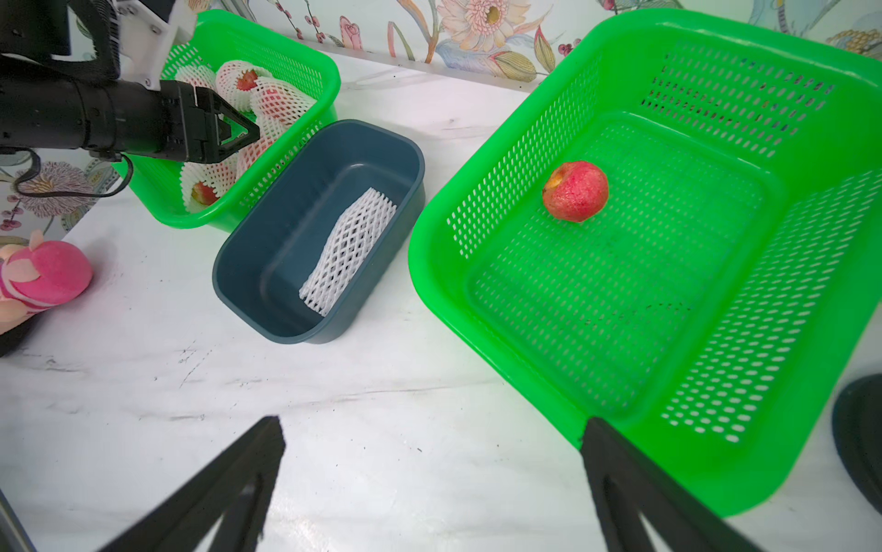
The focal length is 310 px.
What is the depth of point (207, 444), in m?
0.325
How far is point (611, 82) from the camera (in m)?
0.354
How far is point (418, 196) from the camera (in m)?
0.341
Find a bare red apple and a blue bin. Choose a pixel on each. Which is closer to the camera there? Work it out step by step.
Bare red apple: at (577, 186), depth ≈ 29.7 cm
Blue bin: at (353, 158), depth ≈ 42.2 cm
Comparison: 29.7 < 42.2
Answer: bare red apple
